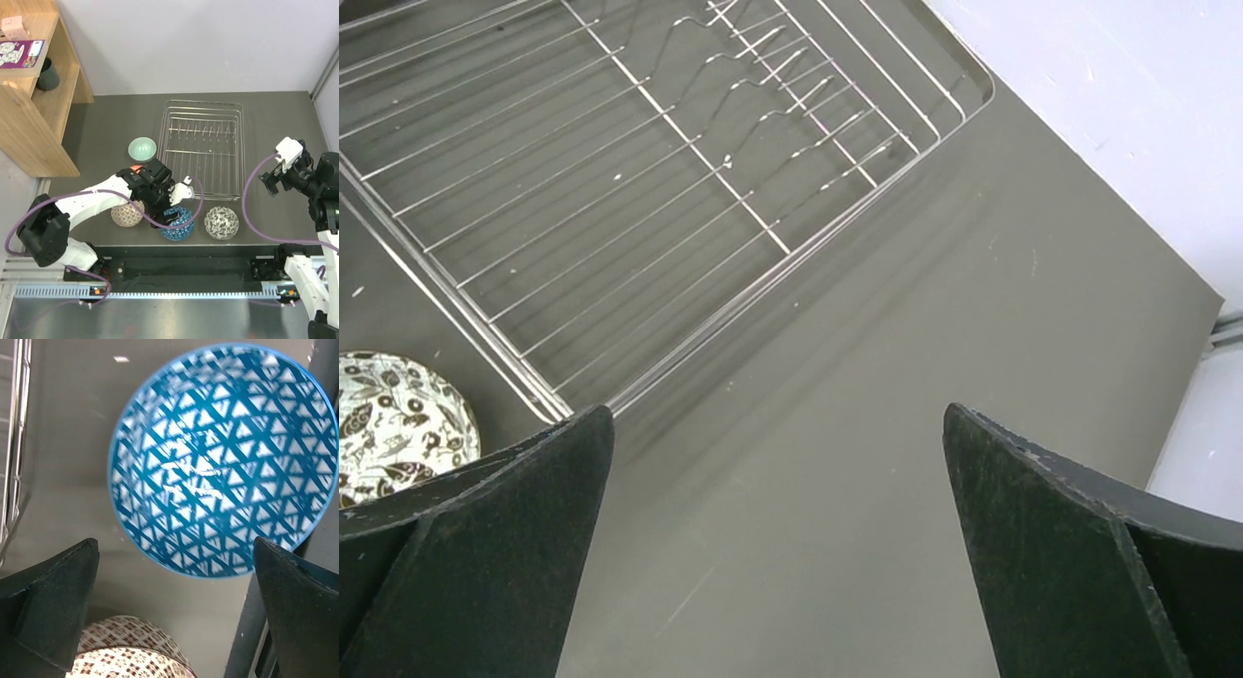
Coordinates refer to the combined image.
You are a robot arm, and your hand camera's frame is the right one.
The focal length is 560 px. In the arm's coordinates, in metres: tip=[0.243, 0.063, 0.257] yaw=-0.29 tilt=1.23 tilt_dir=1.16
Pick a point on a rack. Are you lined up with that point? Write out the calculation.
Rack: pixel (623, 183)
Going straight down, the gripper lands at: (659, 489)
Offset right in the image ≈ -0.047 m
Offset up in the image ≈ 0.225 m
Image right, in the arm's axes = (cos(yaw), sin(yaw)) = (cos(-0.29), sin(-0.29)) = (0.958, -0.286)
Image up, in the arm's axes = (-sin(yaw), cos(yaw)) = (0.286, 0.958)
Move = offset right × image right + offset up × image up = -0.047 × (0.958, -0.286) + 0.225 × (0.286, 0.958) = (0.019, 0.229) m
New position = tip + move = (0.243, 0.063) + (0.019, 0.229) = (0.262, 0.292) m
Length of the move = √(0.019² + 0.229²) = 0.230 m
Lined up (within 0.02 m)? 0.230 ≥ 0.02, so no
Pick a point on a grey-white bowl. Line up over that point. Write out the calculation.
Grey-white bowl: pixel (394, 416)
Going straight down, the gripper lands at: (659, 489)
Offset right in the image ≈ -0.157 m
Offset up in the image ≈ 0.034 m
Image right, in the arm's axes = (cos(yaw), sin(yaw)) = (cos(-0.29), sin(-0.29)) = (0.958, -0.286)
Image up, in the arm's axes = (-sin(yaw), cos(yaw)) = (0.286, 0.958)
Move = offset right × image right + offset up × image up = -0.157 × (0.958, -0.286) + 0.034 × (0.286, 0.958) = (-0.141, 0.077) m
New position = tip + move = (0.243, 0.063) + (-0.141, 0.077) = (0.102, 0.140) m
Length of the move = √((-0.141)² + 0.077²) = 0.161 m
Lined up before the move (within 0.02 m)? 0.161 ≥ 0.02, so no
